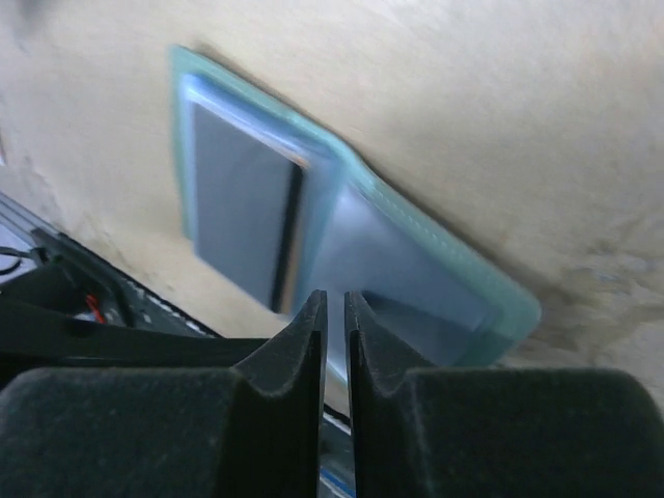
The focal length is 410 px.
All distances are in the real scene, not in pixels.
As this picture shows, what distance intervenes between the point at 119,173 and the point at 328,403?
194 mm

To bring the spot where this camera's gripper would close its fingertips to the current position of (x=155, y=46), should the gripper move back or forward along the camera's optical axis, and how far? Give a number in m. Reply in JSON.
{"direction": "forward", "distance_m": 0.024}

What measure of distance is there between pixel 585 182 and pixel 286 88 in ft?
0.316

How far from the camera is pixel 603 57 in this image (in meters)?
0.082

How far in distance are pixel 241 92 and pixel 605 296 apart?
13.5 centimetres

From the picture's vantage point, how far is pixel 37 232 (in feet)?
1.517

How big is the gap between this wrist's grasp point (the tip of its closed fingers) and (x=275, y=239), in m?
0.037

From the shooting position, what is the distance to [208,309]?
27.5 cm

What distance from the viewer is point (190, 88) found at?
15.5cm

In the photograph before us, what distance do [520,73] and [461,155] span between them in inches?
0.97

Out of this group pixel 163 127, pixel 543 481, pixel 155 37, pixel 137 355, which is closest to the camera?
pixel 543 481

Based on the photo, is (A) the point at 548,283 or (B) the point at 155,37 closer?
(A) the point at 548,283

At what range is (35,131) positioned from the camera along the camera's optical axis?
0.324 metres

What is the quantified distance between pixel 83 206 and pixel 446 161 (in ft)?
1.092

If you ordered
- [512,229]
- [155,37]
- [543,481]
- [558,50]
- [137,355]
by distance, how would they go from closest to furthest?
[543,481] → [558,50] → [512,229] → [137,355] → [155,37]

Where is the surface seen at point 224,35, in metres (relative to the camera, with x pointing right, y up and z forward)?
(-0.041, 0.079, 0.146)

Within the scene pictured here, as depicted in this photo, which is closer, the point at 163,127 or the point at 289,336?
the point at 289,336

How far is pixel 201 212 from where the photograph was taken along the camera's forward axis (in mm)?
188

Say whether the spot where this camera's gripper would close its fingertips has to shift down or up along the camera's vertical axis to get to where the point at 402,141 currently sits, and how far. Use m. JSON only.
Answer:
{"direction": "up", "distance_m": 0.049}

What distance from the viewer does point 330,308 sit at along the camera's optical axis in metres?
0.176

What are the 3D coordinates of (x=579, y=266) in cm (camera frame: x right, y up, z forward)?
(6.2, -0.3, 10.5)

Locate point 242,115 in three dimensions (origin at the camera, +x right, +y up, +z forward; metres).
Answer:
(-0.035, 0.050, 0.146)

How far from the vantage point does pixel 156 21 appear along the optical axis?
16.6 cm

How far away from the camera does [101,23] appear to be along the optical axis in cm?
19.2

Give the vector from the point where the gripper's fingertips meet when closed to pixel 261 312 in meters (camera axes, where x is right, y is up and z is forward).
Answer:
(-0.042, -0.016, 0.077)

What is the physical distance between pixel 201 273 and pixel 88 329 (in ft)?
0.382

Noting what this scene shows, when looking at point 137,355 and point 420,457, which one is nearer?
point 420,457
